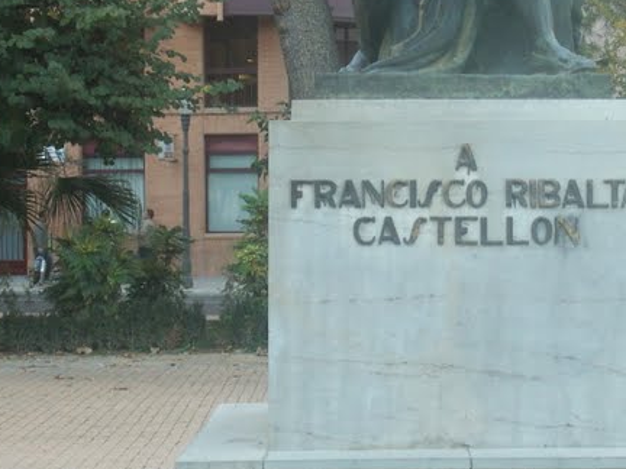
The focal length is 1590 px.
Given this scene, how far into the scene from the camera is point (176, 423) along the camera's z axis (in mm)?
12671

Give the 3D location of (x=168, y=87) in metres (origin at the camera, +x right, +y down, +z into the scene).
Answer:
(-1.69, -1.73, 18.86)

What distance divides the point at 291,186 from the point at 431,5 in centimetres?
126

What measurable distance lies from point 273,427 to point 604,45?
28274 mm

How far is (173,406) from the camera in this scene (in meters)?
13.8

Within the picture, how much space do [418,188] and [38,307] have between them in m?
14.1

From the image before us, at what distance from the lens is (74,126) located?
60.5 ft

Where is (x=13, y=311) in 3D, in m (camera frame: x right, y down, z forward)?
(-3.52, 0.91, 19.23)

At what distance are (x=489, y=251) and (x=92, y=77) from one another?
1288cm

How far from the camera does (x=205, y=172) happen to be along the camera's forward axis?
37.5 m

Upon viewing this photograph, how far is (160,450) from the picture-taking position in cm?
1120

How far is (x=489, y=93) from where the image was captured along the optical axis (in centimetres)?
651

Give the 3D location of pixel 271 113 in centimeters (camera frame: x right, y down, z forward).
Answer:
(-87, -256, 3379)

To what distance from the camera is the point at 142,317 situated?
18906 millimetres

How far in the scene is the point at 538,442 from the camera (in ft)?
20.3

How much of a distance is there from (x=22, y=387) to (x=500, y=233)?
33.2 ft

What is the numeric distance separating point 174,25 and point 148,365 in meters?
4.50

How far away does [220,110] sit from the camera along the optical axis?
36419 millimetres
